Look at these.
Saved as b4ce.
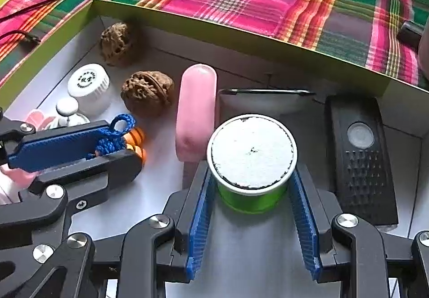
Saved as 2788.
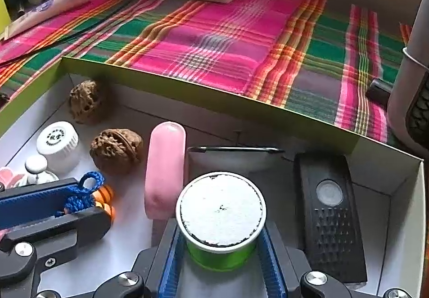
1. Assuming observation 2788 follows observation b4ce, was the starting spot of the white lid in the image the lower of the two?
no
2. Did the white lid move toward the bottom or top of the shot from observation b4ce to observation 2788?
bottom
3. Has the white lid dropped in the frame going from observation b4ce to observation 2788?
yes
